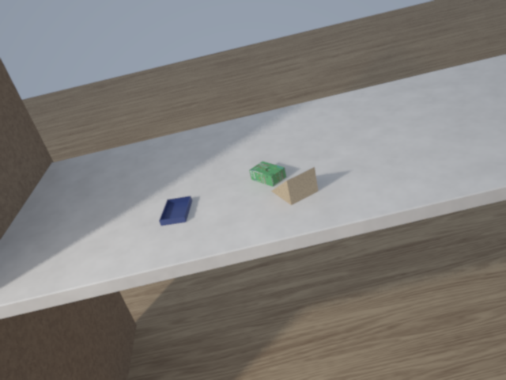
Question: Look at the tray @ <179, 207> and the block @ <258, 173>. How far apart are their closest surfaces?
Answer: 5.2 inches

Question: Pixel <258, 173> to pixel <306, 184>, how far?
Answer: 4.8 inches

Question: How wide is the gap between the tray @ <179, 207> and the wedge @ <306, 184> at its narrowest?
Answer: 6.5 inches

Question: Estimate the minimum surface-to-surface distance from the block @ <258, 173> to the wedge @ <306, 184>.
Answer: 0.4 inches

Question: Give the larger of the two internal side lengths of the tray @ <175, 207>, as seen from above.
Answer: 2.8 inches

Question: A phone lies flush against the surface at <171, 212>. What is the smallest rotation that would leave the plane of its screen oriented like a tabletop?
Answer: 0°

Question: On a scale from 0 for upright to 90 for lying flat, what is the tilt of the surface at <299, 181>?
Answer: 0°

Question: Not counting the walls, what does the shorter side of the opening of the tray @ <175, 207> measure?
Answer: 1.9 inches

